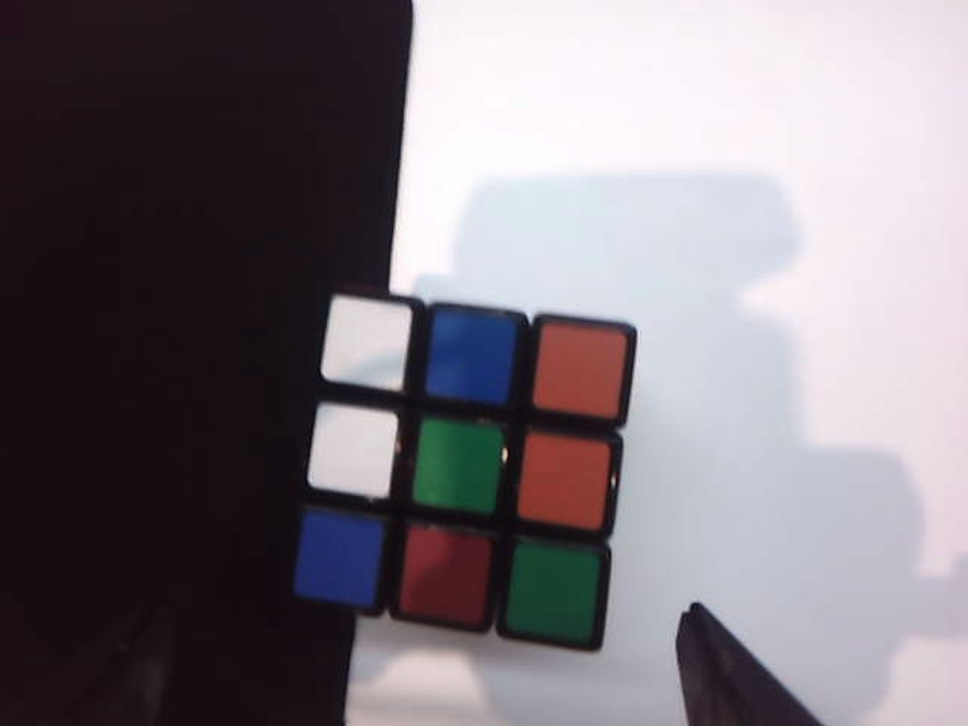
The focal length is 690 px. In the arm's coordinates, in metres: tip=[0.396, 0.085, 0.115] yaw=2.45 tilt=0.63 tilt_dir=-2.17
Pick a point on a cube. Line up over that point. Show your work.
Cube: at (555, 598)
Going straight down, the gripper lands at: (452, 584)
Offset right in the picture ~ 0.018 m
Offset up in the picture ~ -0.002 m
Picture right, in the arm's axes = (cos(yaw), sin(yaw)) = (cos(2.45), sin(2.45)) = (-0.770, 0.638)
Picture up, in the arm's axes = (-sin(yaw), cos(yaw)) = (-0.638, -0.770)
Move = offset right * picture right + offset up * picture up = 0.018 * (-0.770, 0.638) + (-0.002) * (-0.638, -0.770) = (-0.013, 0.013) m
New position = tip + move = (0.396, 0.085) + (-0.013, 0.013) = (0.383, 0.098) m
Distance to move = sqrt((-0.013)**2 + 0.013**2) = 0.018 m
Already lined up (within 0.02 m)? 0.018 < 0.02, so yes
